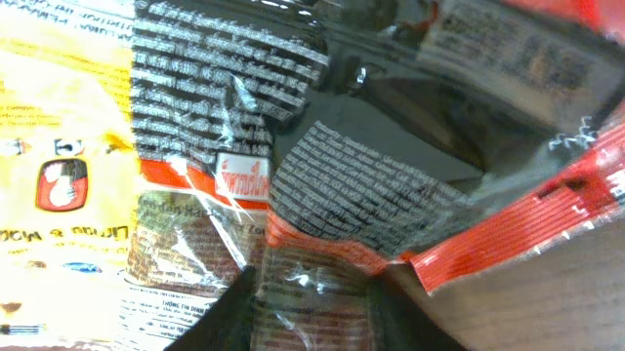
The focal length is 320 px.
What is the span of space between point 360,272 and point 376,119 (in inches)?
1.65

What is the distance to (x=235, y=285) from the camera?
8.0 cm

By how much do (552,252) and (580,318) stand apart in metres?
0.024

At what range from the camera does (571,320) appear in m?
0.106

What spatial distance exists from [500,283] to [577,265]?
0.026m

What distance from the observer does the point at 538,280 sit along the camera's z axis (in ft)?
0.347

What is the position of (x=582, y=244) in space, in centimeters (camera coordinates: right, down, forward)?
(9.1, 2.3, 10.4)

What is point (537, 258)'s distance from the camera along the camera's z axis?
0.105 metres

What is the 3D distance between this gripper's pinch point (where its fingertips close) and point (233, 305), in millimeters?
30

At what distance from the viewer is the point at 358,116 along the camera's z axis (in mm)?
78

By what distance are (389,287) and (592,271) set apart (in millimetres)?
78

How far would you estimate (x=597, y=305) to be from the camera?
0.344 feet

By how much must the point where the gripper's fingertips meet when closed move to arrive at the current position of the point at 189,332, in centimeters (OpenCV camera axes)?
(-2.3, -0.4, -3.4)

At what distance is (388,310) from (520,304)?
0.221ft

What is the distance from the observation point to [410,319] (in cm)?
6.6

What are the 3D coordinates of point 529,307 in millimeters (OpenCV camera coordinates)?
(75, 45, 106)

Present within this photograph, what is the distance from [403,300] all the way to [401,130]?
1.60 inches

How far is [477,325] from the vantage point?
0.108 meters

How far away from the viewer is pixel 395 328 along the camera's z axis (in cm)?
6.3

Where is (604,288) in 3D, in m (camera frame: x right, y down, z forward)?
(0.098, 0.038, 0.104)
